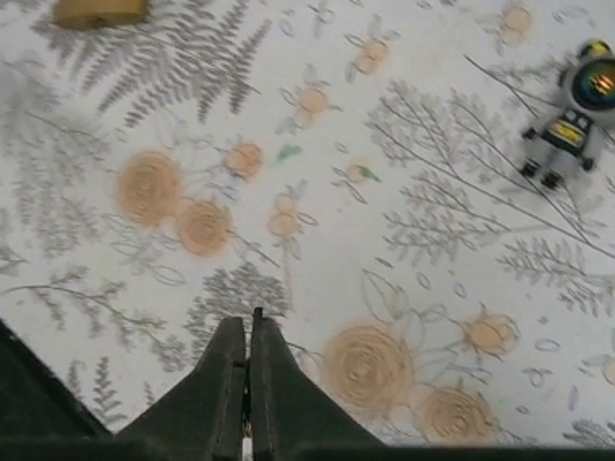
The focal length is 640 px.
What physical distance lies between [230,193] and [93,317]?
10.2 centimetres

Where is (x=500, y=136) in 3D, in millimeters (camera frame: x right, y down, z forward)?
(81, -39, 275)

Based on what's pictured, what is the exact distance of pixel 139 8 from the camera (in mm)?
335

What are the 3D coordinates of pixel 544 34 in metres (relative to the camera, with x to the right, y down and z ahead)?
(0.098, -0.081, 0.274)

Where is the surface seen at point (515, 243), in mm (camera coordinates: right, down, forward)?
(85, 6, 267)

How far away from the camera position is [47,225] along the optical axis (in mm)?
350

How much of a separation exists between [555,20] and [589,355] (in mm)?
137

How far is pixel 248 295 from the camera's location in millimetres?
303

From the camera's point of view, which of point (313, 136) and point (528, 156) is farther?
point (313, 136)

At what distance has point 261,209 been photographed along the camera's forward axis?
30.7cm

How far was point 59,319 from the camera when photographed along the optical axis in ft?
1.110

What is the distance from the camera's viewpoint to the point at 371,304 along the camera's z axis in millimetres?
283

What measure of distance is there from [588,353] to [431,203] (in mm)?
86

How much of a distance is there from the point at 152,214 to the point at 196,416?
0.253 metres

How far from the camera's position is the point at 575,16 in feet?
0.890

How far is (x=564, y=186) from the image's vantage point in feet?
0.866

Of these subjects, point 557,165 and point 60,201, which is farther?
point 60,201

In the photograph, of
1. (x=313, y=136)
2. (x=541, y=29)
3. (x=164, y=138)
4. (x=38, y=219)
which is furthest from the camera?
(x=38, y=219)

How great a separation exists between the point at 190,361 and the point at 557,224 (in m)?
0.177

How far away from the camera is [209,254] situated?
313 millimetres

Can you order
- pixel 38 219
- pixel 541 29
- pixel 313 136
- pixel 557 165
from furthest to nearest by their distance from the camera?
pixel 38 219 > pixel 313 136 > pixel 541 29 > pixel 557 165

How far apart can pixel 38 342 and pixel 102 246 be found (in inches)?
2.63

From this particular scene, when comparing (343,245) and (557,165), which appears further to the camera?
(343,245)
